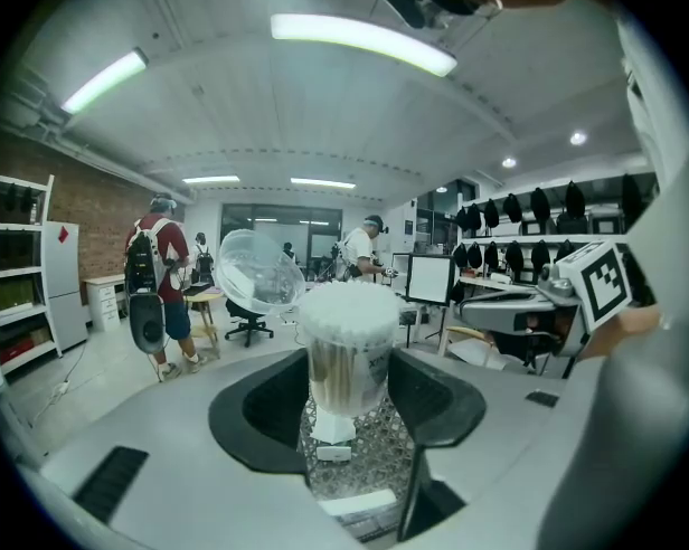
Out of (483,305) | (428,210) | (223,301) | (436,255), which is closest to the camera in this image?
(483,305)

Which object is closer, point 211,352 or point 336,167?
point 211,352

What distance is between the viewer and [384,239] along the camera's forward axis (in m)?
5.01

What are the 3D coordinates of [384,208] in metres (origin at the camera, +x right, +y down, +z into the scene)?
(1.263, -2.116, 5.060)

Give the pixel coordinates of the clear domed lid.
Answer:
(256, 269)

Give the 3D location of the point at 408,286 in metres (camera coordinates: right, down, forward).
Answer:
(0.620, 0.116, 1.570)

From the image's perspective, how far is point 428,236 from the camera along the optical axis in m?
5.67

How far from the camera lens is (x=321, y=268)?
4.99 m

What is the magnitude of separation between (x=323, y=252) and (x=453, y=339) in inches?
155.05

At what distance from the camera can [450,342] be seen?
2111 millimetres

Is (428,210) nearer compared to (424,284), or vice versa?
(424,284)

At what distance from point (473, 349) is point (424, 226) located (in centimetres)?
489.9

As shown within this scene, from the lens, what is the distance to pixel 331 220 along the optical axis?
4.90 meters

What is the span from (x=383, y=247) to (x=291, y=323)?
3487 millimetres

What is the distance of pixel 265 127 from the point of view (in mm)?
1722

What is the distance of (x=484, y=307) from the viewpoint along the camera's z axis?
0.15 metres

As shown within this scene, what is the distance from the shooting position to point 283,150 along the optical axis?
2.32m

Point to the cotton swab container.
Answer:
(345,349)

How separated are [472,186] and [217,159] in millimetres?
8916
